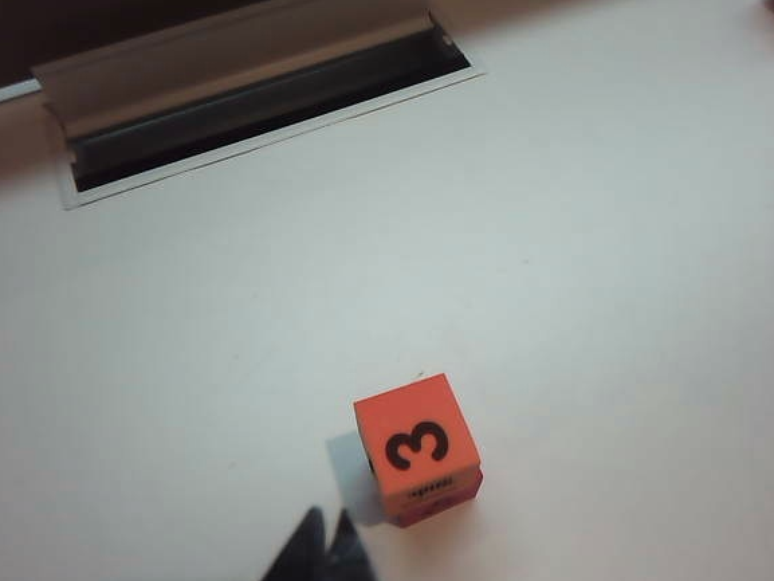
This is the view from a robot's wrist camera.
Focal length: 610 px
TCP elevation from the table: 29.7 cm
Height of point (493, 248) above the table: 0.0 cm
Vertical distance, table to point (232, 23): 4.5 cm
